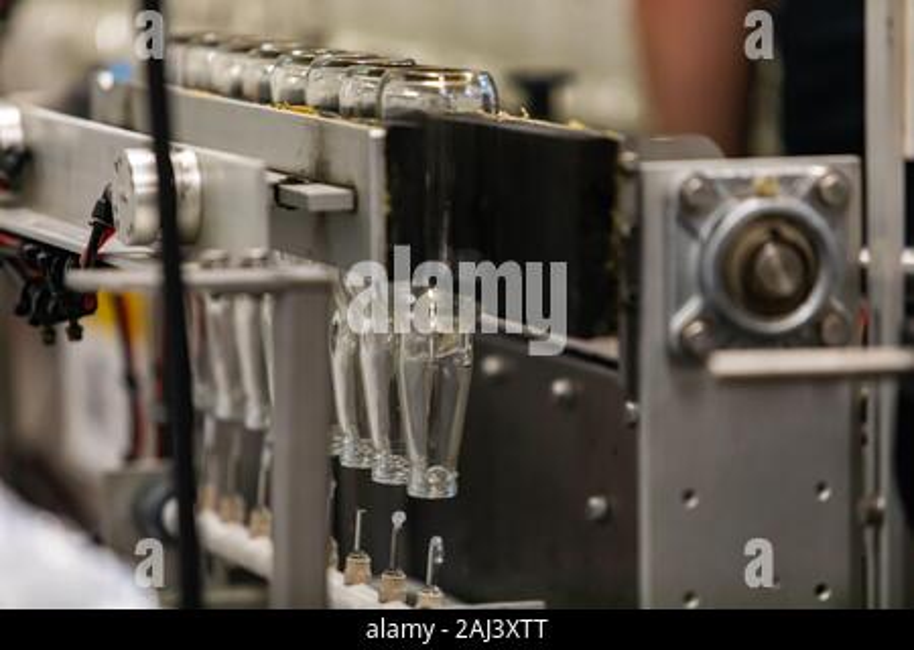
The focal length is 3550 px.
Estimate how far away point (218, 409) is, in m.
2.24
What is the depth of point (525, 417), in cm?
225.1
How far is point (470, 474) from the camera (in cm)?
222.5
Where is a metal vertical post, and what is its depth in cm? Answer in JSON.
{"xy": [303, 447], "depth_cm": 176.9}
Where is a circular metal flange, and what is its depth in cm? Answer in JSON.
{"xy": [772, 265], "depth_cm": 184.4}
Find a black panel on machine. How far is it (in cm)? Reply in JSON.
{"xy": [508, 202], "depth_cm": 189.2}
